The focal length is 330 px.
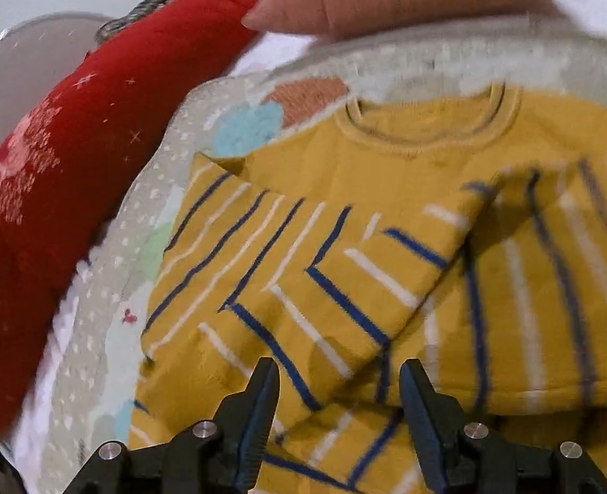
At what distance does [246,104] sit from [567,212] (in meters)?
0.364

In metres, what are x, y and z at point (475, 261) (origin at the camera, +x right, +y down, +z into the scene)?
(0.080, 0.006, 0.140)

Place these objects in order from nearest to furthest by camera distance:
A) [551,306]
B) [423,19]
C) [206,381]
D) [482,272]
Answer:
[551,306]
[482,272]
[206,381]
[423,19]

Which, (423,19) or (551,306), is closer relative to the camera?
(551,306)

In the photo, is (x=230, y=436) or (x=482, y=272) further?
(x=482, y=272)

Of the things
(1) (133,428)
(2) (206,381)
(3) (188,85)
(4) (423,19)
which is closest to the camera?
(2) (206,381)

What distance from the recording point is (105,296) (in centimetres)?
33.2

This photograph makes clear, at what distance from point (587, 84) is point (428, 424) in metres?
0.313

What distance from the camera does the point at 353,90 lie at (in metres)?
0.312

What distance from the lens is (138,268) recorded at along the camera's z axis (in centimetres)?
32.5

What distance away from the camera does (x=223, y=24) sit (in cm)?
53.8

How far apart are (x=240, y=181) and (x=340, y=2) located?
0.278m

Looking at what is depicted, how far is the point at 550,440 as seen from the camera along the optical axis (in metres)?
0.088

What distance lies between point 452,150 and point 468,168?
2.4cm

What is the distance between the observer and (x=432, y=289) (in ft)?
0.456

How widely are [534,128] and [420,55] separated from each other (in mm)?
178

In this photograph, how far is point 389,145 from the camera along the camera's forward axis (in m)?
0.236

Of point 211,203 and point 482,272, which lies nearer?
point 482,272

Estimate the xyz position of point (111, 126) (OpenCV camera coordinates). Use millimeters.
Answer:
(-276, -176, 395)

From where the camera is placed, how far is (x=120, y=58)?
1.336ft

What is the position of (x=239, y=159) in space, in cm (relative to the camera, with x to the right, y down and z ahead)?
(-6.3, -8.5, 31.3)

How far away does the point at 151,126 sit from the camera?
44.5 cm

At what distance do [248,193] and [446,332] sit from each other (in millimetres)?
191
